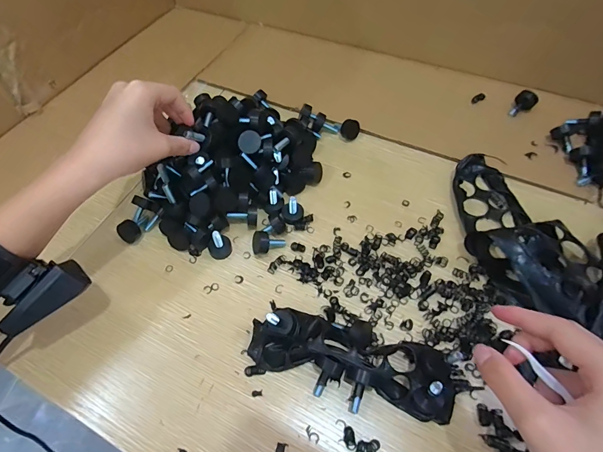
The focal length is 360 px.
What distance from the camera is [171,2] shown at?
658mm

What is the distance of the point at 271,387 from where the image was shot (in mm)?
310

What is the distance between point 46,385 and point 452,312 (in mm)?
376

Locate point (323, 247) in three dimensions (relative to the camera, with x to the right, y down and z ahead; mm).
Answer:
(22, 23, 387)

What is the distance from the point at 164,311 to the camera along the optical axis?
34.5cm

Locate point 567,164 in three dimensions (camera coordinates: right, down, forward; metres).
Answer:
(0.312, -0.073, 0.452)

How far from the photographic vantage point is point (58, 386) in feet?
1.002

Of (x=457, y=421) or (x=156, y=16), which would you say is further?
(x=156, y=16)

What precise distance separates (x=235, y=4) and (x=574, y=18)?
497 mm

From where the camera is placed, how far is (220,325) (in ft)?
1.118

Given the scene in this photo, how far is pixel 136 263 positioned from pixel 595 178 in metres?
0.515

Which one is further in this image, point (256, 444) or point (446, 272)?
point (446, 272)

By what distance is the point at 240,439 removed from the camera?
11.40 inches

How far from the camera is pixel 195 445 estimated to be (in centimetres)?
28.6

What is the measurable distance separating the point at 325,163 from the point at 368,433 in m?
0.294

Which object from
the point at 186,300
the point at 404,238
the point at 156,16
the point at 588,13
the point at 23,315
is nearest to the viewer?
the point at 23,315

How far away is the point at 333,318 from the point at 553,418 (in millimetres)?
178

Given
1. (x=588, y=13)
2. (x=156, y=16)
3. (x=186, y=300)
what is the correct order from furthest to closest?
(x=156, y=16)
(x=588, y=13)
(x=186, y=300)

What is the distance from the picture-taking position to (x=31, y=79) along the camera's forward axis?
0.488m

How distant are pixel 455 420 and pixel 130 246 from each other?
1.147 feet

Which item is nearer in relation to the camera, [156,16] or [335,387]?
[335,387]

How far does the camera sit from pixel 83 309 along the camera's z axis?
13.44 inches

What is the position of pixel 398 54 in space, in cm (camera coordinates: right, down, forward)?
(14.6, -26.1, 56.1)
